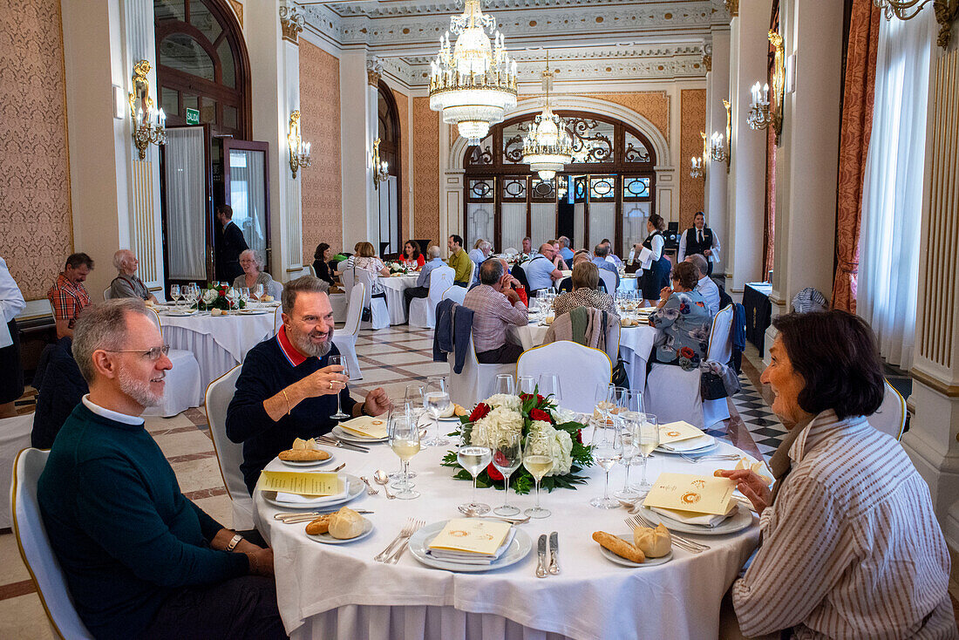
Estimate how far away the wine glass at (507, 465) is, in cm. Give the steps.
Edge pixels: (507, 430), (507, 517)
Actual span across the line of sight ≈ 22.5 cm
Apparent span = 517 − 430 = 87 px
Focal length ≈ 750 px
Distance = focal length × actual span ÷ apparent span = 750 × 22.5 ÷ 87 = 194.0 cm
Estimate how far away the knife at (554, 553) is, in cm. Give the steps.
Edge pixels: (553, 531), (553, 574)
Actual span across the line of sight ≈ 10.2 cm
Apparent span = 574 − 531 = 43 px
Distance = focal length × actual span ÷ apparent span = 750 × 10.2 ÷ 43 = 177.9 cm
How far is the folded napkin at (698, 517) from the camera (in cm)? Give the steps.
Edge pixels: (651, 510), (737, 504)
Actual span across the line of sight ≈ 22.4 cm
Apparent span = √((737 − 651)² + (510 − 504)²) = 86 px
Distance = focal length × actual span ÷ apparent span = 750 × 22.4 ÷ 86 = 195.3 cm
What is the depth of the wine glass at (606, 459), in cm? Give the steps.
Edge pixels: (609, 428), (605, 509)
Actual span across the line of sight ≈ 22.6 cm
Apparent span = √((609 − 605)² + (509 − 428)²) = 81 px
Distance = focal length × actual span ÷ apparent span = 750 × 22.6 ÷ 81 = 209.3 cm
